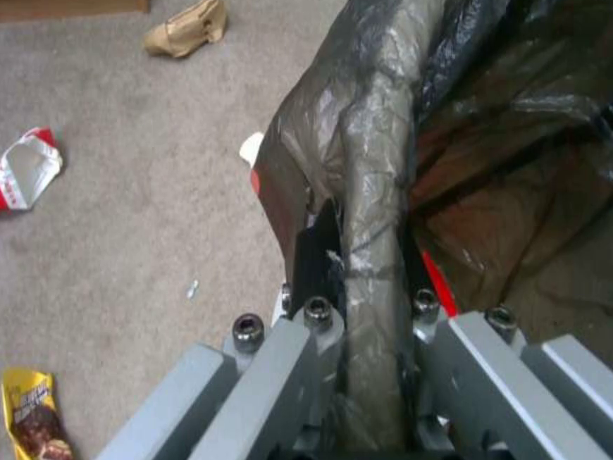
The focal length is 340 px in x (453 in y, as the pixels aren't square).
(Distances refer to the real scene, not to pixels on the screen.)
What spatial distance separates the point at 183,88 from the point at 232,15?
0.235 m

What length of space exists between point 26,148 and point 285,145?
623mm

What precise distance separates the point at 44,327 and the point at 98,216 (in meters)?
0.156

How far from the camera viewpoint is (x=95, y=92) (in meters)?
0.727

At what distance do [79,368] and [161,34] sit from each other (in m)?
0.537

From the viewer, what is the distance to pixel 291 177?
0.160 m

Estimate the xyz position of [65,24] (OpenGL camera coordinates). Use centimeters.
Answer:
(-58.9, 37.8, -82.4)

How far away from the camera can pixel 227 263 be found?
0.568 meters

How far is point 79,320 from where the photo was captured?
0.513 meters

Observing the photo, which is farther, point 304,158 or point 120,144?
point 120,144

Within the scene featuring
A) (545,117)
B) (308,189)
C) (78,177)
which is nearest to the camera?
(308,189)

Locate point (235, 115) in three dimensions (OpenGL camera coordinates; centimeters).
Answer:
(-14.8, 18.0, -71.7)

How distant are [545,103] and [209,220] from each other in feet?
1.662

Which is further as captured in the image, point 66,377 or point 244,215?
point 244,215

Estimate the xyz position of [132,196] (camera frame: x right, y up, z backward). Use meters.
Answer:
(-0.314, 0.046, -0.616)

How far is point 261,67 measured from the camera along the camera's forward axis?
0.787m

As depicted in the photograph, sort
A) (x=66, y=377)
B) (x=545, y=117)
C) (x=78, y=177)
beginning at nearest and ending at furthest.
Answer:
(x=545, y=117), (x=66, y=377), (x=78, y=177)

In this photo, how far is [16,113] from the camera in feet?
2.257

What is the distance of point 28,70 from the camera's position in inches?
29.39

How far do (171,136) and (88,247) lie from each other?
0.220 metres

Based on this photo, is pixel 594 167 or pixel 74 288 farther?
pixel 74 288

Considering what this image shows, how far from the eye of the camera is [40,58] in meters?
0.765

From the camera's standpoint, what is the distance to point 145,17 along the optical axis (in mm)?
849
